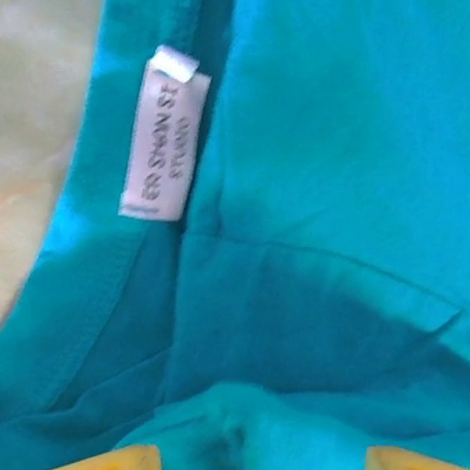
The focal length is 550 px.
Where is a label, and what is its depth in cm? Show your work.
Pixel: (173, 88)
Endpoints: (150, 219), (181, 54)
Apparent size = √((181 − 150)² + (219 − 54)²) = 168 px
Actual size ≈ 4.3 cm
Distance = focal length × actual size ÷ apparent size = 550 × 4.3 ÷ 168 = 14.1 cm
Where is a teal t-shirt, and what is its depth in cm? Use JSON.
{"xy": [436, 240], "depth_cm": 19.3}
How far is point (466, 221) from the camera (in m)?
0.196
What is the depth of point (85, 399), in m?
0.154
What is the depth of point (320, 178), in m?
0.166
